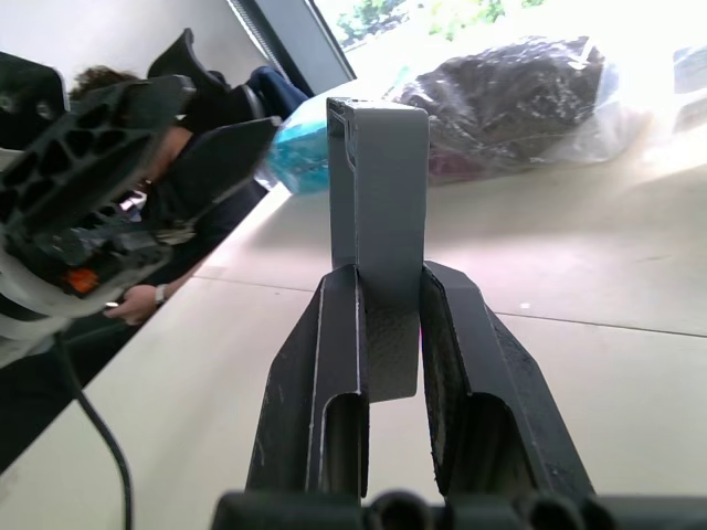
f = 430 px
**Question:** Need depth of the lid at column 380, row 188 from the camera. I need it in inches.
**Answer:** 3.5 inches

**Question:** How much distance separates the camera from the surface at column 679, row 345? I need it in inches.
**Answer:** 8.5 inches

**Question:** Which has the larger distance to the camera, the surface at column 477, row 86 or the surface at column 436, row 428?
**Answer:** the surface at column 477, row 86

**Question:** From this vantage point, how far off is the surface at column 491, row 363? I need it in inches.
**Answer:** 2.5 inches

**Question:** How far is the surface at column 613, row 180 from where the picture was taken? I need it in inches.
**Answer:** 12.7 inches

**Question:** How far is the surface at column 697, row 255 from where the picture was taken? I need it in inches.
**Answer:** 9.6 inches

